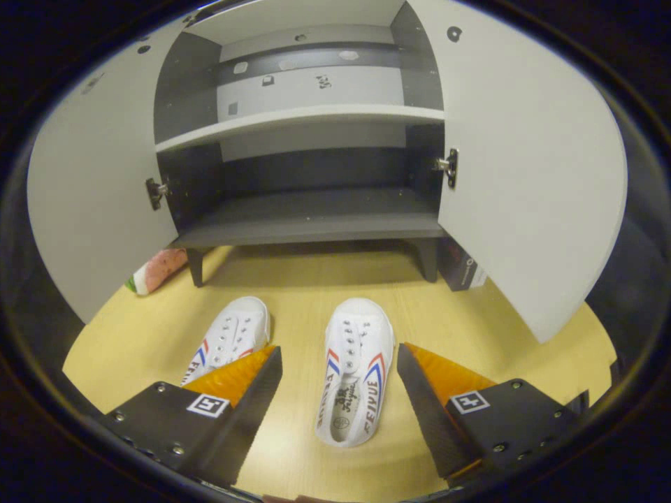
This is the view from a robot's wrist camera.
<question>What distance is the spot at (373, 350) from the camera at, in centimetres? Number only.</question>
<answer>22.3</answer>
<question>What's farther from the viewpoint: the spot at (307, 403) or the cabinet at (309, 216)?</question>
<answer>cabinet at (309, 216)</answer>
<question>So how far away from us is the spot at (516, 244) in this picture, in centimetres? Number only.</question>
<answer>15.0</answer>
<question>Which one's further back, the spot at (205, 293) or the spot at (310, 129)?</question>
<answer>spot at (310, 129)</answer>
<question>What's the distance between the spot at (516, 244) and the cabinet at (309, 216), in centimetres? Number only.</question>
<answer>29.9</answer>
